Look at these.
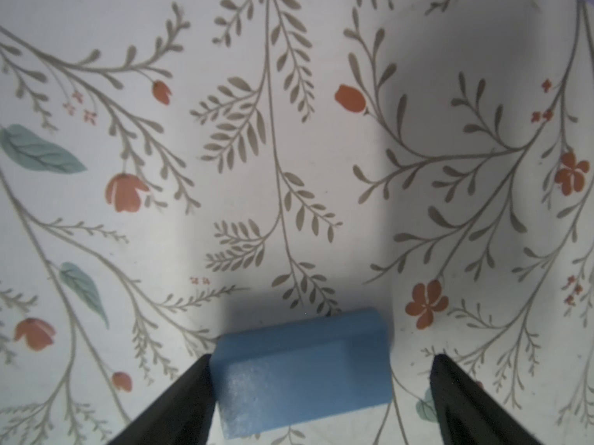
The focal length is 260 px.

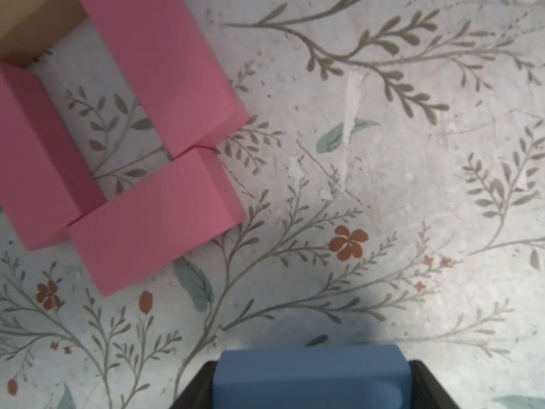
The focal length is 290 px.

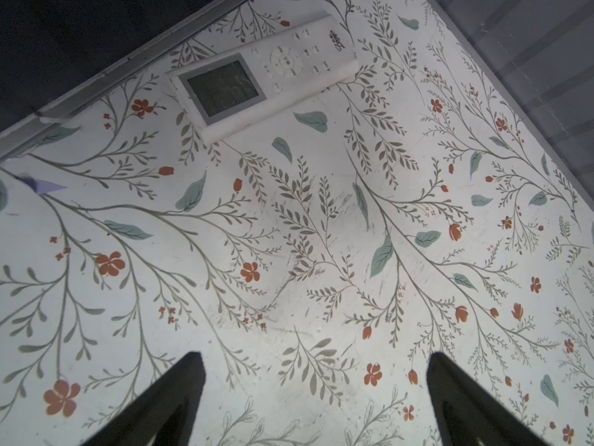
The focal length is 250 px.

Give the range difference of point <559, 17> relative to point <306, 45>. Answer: Roughly 3.4 cm farther from the camera.
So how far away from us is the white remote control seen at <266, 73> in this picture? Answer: I'd estimate 20.1 cm.
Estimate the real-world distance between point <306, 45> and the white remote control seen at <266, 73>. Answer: ~4.5 cm
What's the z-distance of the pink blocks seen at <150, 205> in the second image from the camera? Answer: I'd say 11.2 cm.
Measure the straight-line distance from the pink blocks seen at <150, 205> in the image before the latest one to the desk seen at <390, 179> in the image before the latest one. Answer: ~8.9 cm
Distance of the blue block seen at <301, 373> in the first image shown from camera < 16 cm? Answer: Yep.
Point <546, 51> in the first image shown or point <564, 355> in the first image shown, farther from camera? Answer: Point <564, 355> in the first image shown is farther.
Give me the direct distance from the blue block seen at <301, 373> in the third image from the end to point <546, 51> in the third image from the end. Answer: ~13.9 cm
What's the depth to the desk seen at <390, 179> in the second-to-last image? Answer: The depth is 10.4 cm.
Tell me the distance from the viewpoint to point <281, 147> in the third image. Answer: Maybe 21.3 cm.
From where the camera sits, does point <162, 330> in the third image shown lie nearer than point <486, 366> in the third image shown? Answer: Yep.
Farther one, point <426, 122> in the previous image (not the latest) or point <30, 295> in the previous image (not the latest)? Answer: Probably point <30, 295> in the previous image (not the latest).
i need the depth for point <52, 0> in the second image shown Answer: Estimated at 11.5 cm.
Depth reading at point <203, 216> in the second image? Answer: That's 10.7 cm.
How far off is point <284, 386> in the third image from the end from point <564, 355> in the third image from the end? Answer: About 12.9 cm, straight-line.
